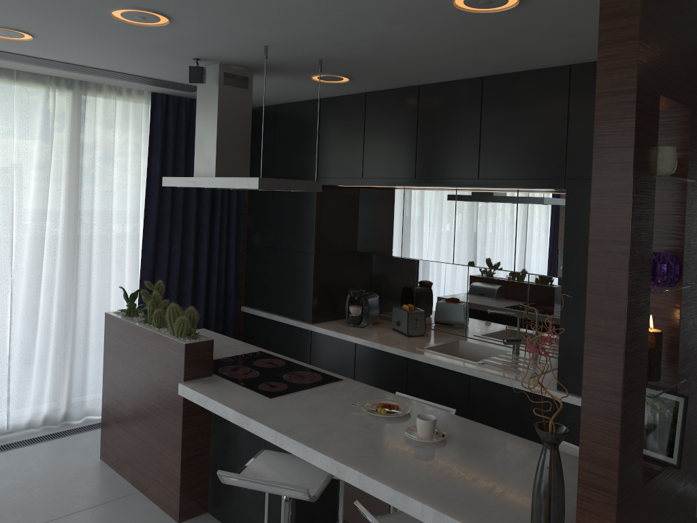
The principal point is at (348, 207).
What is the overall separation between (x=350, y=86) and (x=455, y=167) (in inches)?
37.9

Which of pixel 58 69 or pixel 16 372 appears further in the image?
pixel 16 372

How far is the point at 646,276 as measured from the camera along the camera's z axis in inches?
66.1

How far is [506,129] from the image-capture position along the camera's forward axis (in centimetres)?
356

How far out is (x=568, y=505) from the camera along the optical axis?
2038 millimetres

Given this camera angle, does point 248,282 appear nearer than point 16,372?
No

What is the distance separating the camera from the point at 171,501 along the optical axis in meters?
3.26

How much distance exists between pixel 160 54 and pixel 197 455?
2.25m

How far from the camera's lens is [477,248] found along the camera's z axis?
4.25 metres

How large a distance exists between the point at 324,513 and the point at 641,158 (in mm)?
2278

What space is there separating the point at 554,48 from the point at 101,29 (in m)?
2.23

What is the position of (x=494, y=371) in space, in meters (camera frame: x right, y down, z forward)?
(0.88, 0.99, 3.63)

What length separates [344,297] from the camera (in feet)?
16.5

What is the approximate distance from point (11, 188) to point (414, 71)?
2866 mm

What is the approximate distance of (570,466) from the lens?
2.35 metres

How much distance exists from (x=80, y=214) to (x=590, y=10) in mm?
3762

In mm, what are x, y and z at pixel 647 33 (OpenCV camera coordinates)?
(801, -468, 1610)

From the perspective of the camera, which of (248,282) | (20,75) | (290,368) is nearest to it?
(290,368)

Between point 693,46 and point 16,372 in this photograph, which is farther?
point 16,372

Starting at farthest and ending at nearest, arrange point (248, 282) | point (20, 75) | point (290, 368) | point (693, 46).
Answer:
1. point (248, 282)
2. point (20, 75)
3. point (290, 368)
4. point (693, 46)

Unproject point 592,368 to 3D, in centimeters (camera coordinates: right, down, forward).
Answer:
(67, 44, 164)

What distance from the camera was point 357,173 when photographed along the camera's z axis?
444 cm

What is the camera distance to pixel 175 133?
4.94 m
